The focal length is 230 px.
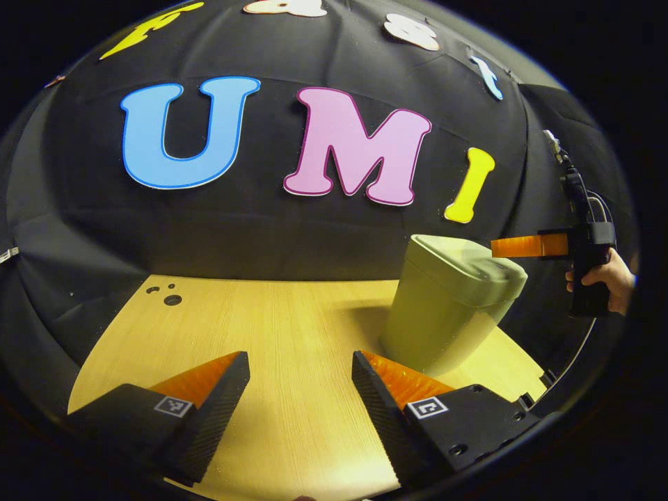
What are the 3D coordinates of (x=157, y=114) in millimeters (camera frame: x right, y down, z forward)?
(-348, -336, 267)

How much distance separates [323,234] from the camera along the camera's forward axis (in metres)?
0.57

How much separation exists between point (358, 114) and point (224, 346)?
2.105 ft

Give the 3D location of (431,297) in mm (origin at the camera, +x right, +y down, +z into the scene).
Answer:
(161, 84, 331)

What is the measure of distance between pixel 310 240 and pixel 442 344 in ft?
1.35

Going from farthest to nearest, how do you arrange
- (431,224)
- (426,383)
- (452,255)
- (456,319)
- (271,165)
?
(431,224), (271,165), (452,255), (456,319), (426,383)

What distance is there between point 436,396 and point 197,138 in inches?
21.31

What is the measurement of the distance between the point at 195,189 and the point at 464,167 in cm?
74.8

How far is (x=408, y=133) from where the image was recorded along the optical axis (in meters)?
0.47

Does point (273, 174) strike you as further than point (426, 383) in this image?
Yes

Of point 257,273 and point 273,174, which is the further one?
point 257,273

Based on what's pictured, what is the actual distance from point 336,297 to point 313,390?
331 mm

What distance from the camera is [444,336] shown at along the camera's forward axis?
0.30 m

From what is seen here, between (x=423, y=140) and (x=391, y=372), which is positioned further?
(x=423, y=140)

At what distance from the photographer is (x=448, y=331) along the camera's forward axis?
294mm

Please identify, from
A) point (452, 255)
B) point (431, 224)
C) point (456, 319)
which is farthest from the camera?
point (431, 224)

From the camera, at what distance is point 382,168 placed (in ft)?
1.67

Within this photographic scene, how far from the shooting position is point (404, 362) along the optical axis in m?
0.37

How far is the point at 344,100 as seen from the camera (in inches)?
15.53

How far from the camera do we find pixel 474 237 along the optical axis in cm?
72.9

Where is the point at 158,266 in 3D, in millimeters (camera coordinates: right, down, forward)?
(-510, 50, 503)

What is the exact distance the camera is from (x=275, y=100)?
1.178ft

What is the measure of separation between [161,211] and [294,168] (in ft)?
1.11
